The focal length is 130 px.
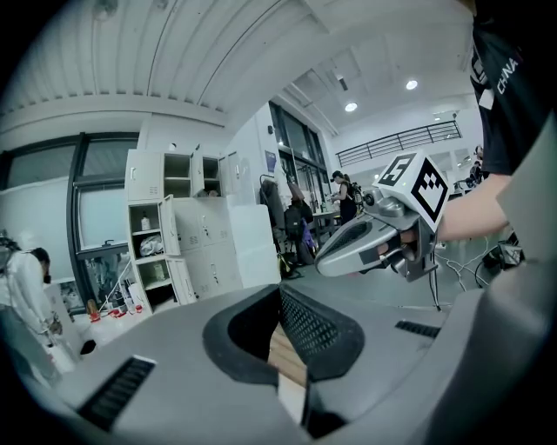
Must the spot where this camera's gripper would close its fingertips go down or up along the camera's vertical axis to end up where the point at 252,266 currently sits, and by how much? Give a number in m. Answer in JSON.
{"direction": "down", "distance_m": 0.460}

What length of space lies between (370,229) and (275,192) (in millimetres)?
1902

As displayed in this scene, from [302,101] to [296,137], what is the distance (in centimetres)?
165.6

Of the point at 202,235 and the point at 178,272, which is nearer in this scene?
the point at 178,272

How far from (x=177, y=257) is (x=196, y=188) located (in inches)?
23.79

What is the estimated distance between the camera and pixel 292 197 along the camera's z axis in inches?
80.89

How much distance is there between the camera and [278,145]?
3.371m

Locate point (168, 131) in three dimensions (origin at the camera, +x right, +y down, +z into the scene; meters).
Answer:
(-1.498, -1.220, 1.265)

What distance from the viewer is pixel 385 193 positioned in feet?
0.462

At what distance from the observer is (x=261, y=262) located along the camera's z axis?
1.525 m

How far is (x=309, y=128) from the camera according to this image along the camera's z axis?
17.366 ft

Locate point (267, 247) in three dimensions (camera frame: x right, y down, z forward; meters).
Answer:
(-0.140, 0.325, 1.618)

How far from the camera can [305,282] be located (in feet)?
5.020

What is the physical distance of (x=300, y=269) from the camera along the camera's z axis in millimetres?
1952

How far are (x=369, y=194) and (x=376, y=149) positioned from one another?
752.0 cm

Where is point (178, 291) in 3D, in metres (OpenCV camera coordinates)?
(-0.845, 0.597, 0.879)

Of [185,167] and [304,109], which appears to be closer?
[185,167]

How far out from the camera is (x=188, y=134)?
4.851 ft

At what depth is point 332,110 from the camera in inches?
182.19

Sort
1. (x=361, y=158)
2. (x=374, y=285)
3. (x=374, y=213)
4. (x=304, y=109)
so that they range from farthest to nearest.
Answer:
(x=361, y=158) → (x=304, y=109) → (x=374, y=285) → (x=374, y=213)

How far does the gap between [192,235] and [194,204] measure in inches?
11.54

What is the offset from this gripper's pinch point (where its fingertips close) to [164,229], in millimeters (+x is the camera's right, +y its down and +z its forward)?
(-939, 17, 760)

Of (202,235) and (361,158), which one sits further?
(361,158)

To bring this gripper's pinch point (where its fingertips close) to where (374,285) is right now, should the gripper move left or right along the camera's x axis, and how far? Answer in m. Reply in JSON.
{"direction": "right", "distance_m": 0.987}

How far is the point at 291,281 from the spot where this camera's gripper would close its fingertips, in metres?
1.693

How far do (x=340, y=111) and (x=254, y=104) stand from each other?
554.8cm

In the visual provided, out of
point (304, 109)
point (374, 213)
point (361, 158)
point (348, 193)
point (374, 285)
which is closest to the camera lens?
point (374, 213)
